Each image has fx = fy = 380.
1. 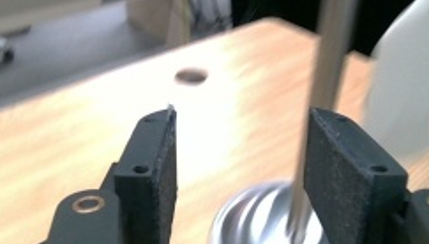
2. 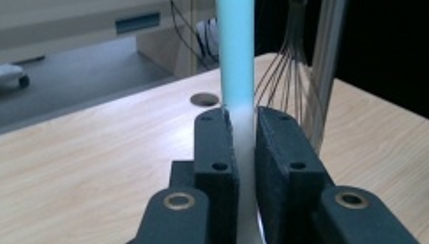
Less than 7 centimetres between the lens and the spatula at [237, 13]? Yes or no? no
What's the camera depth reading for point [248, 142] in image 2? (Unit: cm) 9.8 centimetres
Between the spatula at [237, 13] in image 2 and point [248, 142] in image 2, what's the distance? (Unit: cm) 3.2 centimetres
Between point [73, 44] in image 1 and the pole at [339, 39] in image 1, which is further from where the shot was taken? point [73, 44] in image 1
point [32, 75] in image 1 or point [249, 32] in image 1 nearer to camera point [249, 32] in image 1
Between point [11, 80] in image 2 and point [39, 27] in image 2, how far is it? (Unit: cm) 55.6 centimetres
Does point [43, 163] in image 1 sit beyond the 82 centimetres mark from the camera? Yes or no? no
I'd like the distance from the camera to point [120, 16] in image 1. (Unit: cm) 213.2 centimetres
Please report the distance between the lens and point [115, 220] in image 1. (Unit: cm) 6.2 centimetres
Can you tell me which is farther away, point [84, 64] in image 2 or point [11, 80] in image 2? point [84, 64] in image 2
